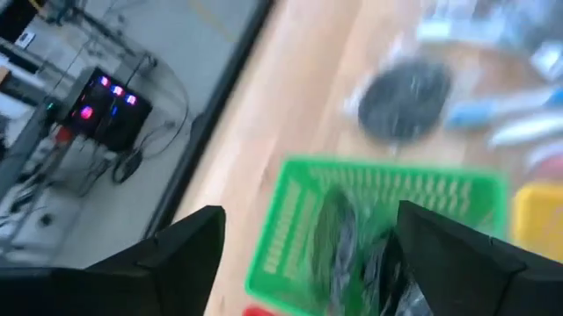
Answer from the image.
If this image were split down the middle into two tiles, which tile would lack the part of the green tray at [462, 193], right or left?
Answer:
Left
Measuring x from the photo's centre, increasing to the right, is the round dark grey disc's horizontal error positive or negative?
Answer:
Positive
